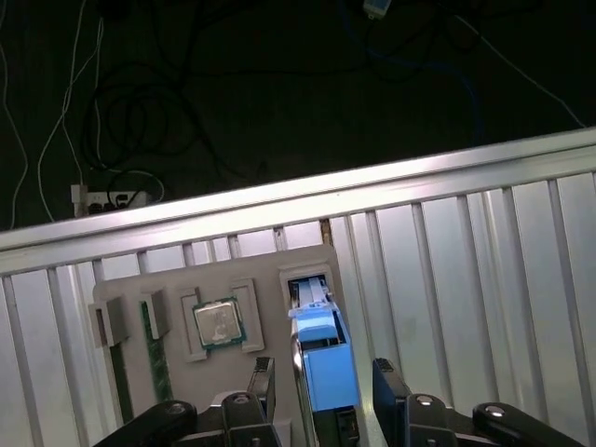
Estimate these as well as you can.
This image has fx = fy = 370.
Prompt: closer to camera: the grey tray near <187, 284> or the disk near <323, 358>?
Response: the disk

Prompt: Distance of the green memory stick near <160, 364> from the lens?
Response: 29.5 cm

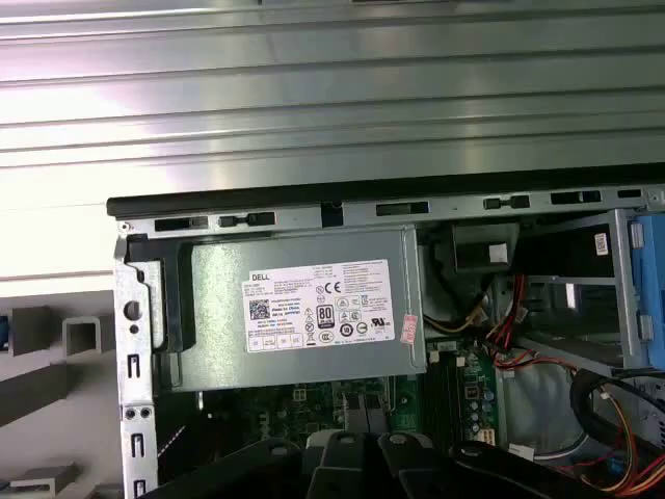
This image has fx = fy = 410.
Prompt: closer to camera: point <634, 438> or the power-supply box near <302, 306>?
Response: the power-supply box near <302, 306>

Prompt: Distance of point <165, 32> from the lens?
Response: 38.0 cm

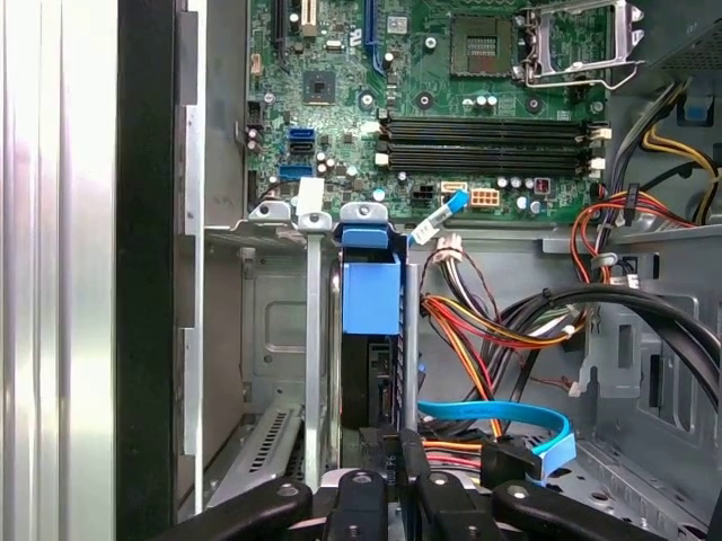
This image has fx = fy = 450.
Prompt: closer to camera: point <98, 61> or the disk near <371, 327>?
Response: the disk near <371, 327>

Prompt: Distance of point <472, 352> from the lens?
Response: 26.0 cm

